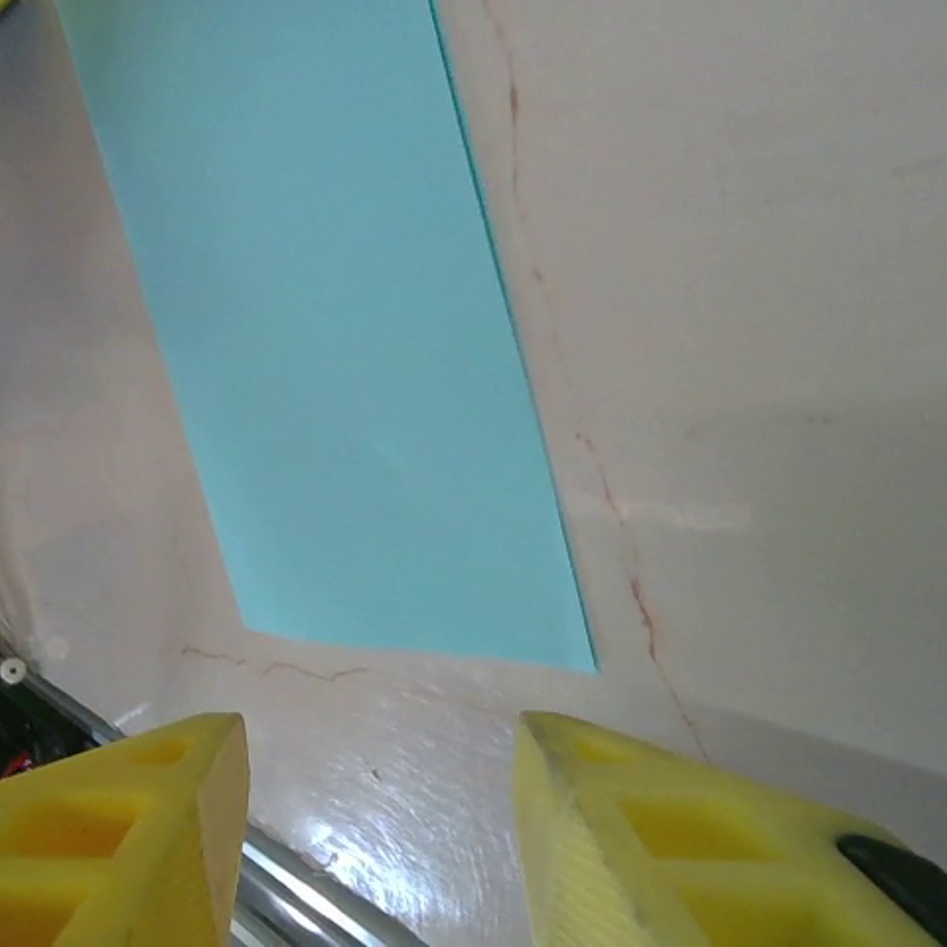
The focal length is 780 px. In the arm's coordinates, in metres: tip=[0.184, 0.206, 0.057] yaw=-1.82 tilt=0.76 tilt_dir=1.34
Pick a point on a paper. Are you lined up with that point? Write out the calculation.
Paper: pixel (281, 139)
Going straight down, the gripper lands at: (585, 586)
Gap right in the image: about -0.069 m
Gap up in the image: about 0.063 m
Image right, in the arm's axes = (cos(yaw), sin(yaw)) = (cos(-1.82), sin(-1.82)) = (-0.247, -0.969)
Image up, in the arm's axes = (-sin(yaw), cos(yaw)) = (0.969, -0.247)
Move = gap right * image right + gap up * image up = -0.069 * (-0.247, -0.969) + 0.063 * (0.969, -0.247) = (0.078, 0.051) m
New position = tip + move = (0.184, 0.206) + (0.078, 0.051) = (0.262, 0.257) m
Distance to move = sqrt(0.078^2 + 0.051^2) = 0.093 m
Lined up (within 0.02 m)? 0.093 >= 0.02, so no
